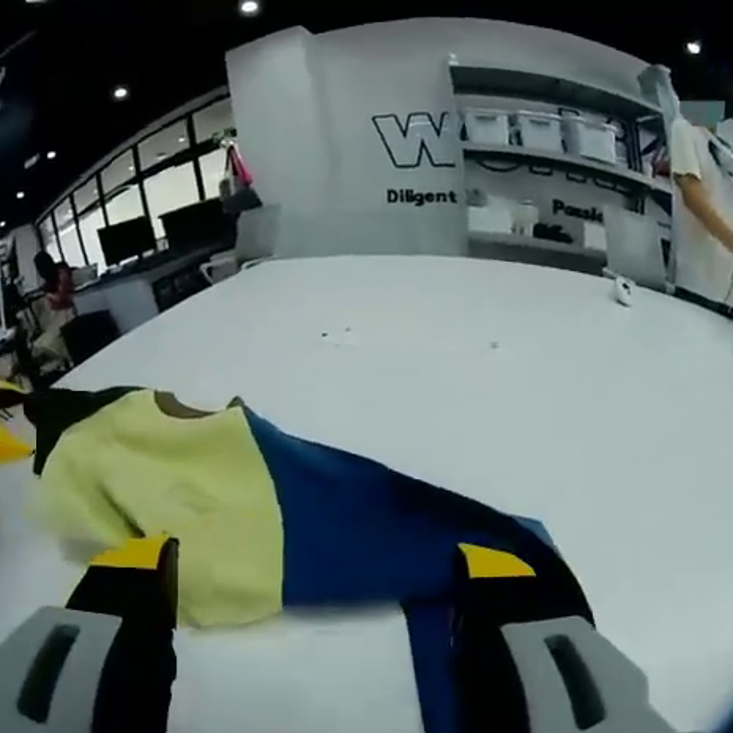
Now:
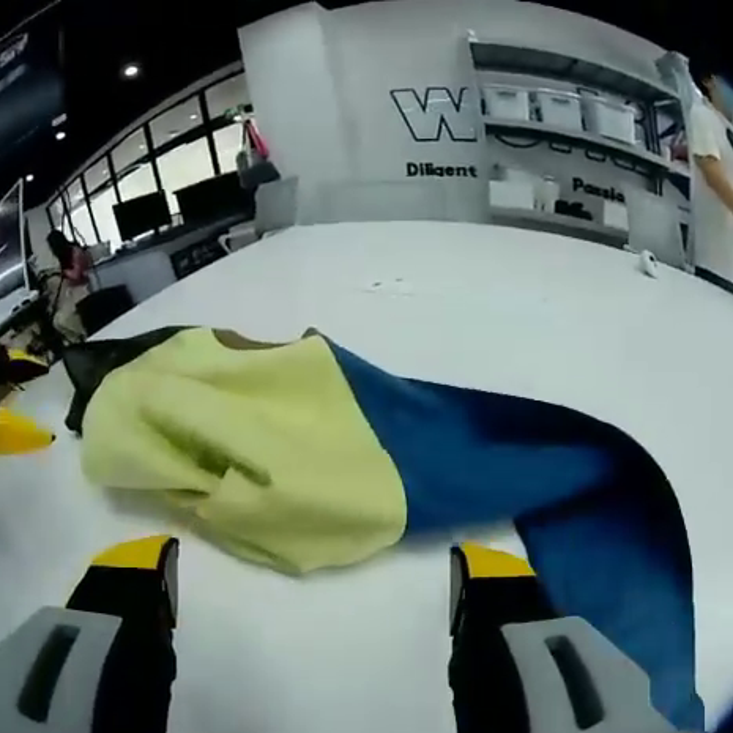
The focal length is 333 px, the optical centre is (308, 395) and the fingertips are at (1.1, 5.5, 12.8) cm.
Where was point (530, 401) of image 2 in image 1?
[430, 485]
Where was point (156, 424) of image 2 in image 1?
[96, 484]
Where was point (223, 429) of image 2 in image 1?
[147, 493]
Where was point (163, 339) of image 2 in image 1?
[114, 398]
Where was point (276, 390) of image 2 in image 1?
[197, 459]
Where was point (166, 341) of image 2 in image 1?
[116, 400]
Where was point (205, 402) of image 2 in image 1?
[136, 467]
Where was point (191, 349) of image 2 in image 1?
[134, 411]
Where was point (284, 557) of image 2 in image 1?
[189, 610]
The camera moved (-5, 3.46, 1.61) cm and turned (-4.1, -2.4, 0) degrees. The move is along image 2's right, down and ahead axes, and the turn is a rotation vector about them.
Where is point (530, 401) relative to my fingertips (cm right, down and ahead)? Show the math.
Same point in image 1: (430, 485)
Lens distortion: too large to triangulate
Depth ~ 18.3 cm
Right of the camera ~ 14.5 cm
Down from the camera ~ 0.4 cm
From the fingertips = (right, down, depth) - fingertips = (14.5, 0.4, 18.3) - (1.1, 5.5, 12.8) = (13.4, -5.1, 5.5) cm
Between the fingers? no
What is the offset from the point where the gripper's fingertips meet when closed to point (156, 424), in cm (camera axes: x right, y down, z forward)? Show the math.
Same point in image 1: (96, 484)
Lens distortion: too large to triangulate
Depth ~ 19.0 cm
Right of the camera ~ -9.3 cm
Down from the camera ~ 1.8 cm
From the fingertips = (right, down, depth) - fingertips = (-9.3, 1.8, 19.0) - (1.1, 5.5, 12.8) = (-10.4, -3.7, 6.2) cm
Between the fingers? no
